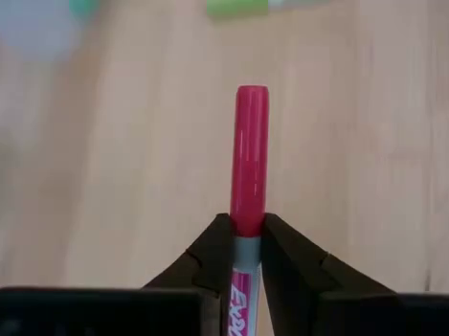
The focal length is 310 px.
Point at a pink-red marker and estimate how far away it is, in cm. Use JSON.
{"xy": [250, 153], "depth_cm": 9.9}
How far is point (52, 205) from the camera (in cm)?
23.7
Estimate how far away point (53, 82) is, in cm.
25.3
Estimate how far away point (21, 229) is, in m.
0.24
